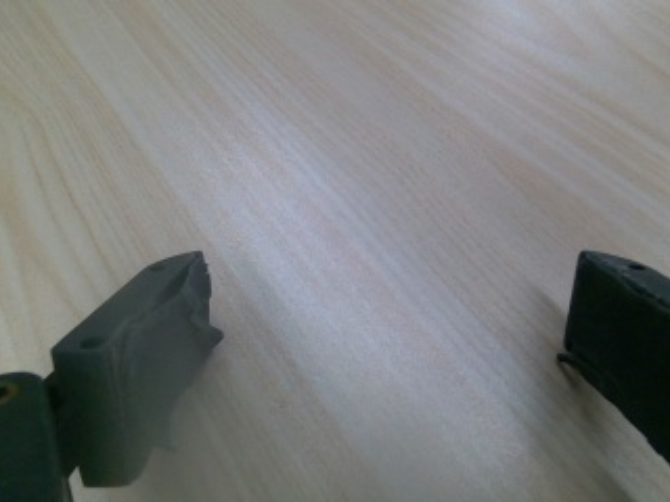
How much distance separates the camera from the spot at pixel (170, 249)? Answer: Measured from the camera, the spot at pixel (170, 249) is 0.118 m away.
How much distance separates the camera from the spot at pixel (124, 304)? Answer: Measured from the camera, the spot at pixel (124, 304) is 0.072 m away.
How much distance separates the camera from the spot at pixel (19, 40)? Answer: Measured from the camera, the spot at pixel (19, 40) is 0.158 m away.
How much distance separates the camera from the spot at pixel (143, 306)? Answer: Measured from the camera, the spot at pixel (143, 306) is 0.071 m away.
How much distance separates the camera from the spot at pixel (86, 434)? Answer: Measured from the camera, the spot at pixel (86, 434) is 0.063 m away.
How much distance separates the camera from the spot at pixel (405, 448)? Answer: Measured from the camera, the spot at pixel (405, 448) is 0.094 m away.
